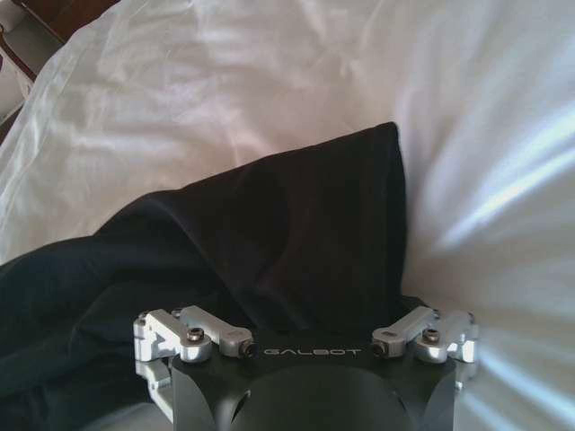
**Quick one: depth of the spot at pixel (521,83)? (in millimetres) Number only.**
177

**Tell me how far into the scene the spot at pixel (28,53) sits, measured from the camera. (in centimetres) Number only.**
246.1

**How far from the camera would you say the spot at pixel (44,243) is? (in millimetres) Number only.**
442

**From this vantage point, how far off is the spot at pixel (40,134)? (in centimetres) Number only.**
71.2

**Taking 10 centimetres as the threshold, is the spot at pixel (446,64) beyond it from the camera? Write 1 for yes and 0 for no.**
1

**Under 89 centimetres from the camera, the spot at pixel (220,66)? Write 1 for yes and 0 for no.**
1

